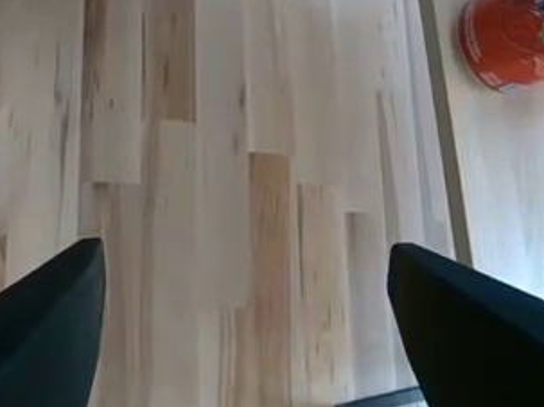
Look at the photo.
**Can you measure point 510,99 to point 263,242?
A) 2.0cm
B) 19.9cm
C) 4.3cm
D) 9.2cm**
B

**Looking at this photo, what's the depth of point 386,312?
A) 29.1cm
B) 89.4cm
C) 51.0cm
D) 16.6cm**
C

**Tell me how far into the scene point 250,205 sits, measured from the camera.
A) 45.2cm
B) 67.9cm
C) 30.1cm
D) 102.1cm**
A

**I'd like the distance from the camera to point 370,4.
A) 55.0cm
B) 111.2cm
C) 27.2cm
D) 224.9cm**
A

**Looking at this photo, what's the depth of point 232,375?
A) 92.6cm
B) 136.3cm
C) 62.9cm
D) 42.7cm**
D

